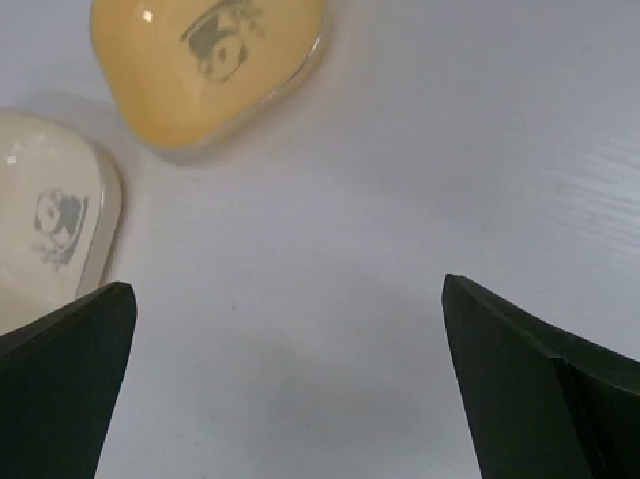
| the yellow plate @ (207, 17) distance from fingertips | 25 centimetres |
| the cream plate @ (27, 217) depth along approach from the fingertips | 17 centimetres |
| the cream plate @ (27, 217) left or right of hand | left |
